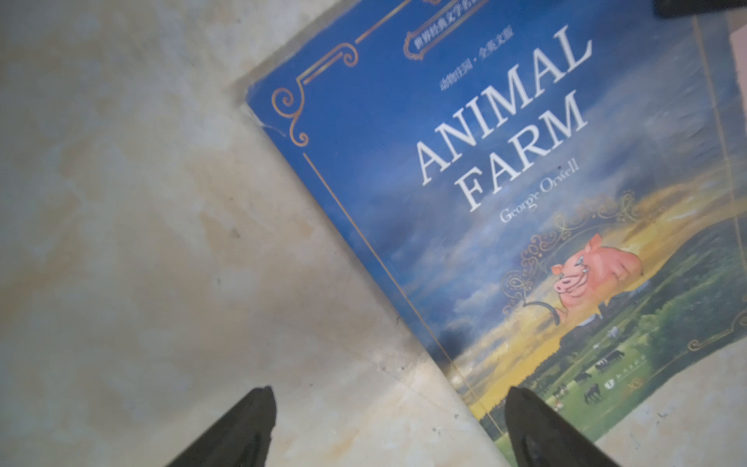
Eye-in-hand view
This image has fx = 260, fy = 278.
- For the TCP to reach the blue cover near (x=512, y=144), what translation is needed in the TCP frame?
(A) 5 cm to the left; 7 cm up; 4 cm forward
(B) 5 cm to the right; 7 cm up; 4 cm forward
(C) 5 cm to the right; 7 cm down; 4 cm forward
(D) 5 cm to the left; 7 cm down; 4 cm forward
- B
